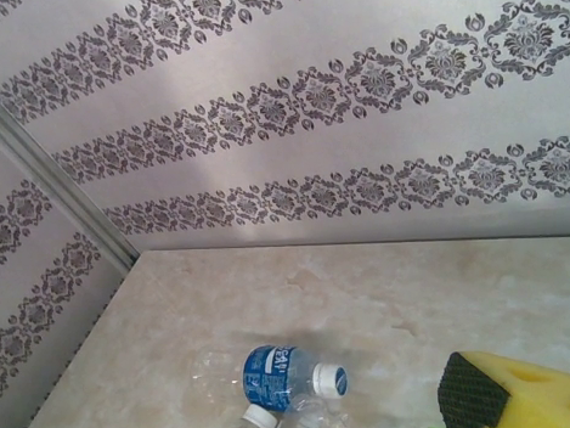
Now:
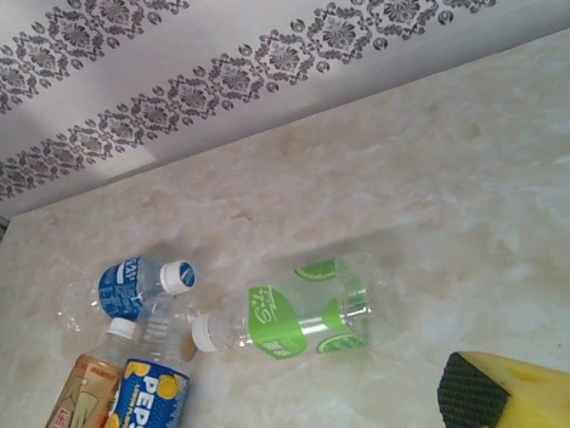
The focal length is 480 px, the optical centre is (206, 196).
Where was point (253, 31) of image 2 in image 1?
[462, 144]
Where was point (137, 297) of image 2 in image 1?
[285, 392]
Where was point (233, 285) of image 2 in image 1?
[390, 404]
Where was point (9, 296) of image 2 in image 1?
[131, 331]
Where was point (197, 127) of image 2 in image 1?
[363, 218]
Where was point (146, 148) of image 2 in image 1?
[301, 224]
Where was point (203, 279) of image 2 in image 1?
[353, 386]
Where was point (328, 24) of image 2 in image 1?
[552, 156]
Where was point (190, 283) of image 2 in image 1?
[342, 391]
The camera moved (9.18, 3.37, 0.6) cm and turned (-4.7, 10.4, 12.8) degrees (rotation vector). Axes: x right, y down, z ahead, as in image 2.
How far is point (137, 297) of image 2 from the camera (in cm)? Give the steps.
Match in image 1: (285, 392)
Lens distortion: small
Corrected for the turn = (285, 392) rotated by (4.7, -10.4, -12.8) degrees = (232, 333)
Shift in x = 232 - 137 = 95 px
Pixels from centre = 232 - 206 = 26 px
Depth = (focal length * move right - pixels from centre * move ahead) / shift = (480 * 9.18 - 26 * 0.6) / 95 = (4406.4 - 15.6) / 95 = 4390.8 / 95 = 46.2 cm
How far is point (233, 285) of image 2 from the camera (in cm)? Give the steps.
Match in image 1: (390, 404)
Lens distortion: small
Corrected for the turn = (390, 404) rotated by (4.7, -10.4, -12.8) degrees = (326, 316)
Shift in x = 326 - 233 = 93 px
Pixels from centre = 326 - 206 = 120 px
Depth = (focal length * move right - pixels from centre * move ahead) / shift = (480 * 9.18 - 120 * 0.6) / 93 = (4406.4 - 72) / 93 = 4334.4 / 93 = 46.6 cm
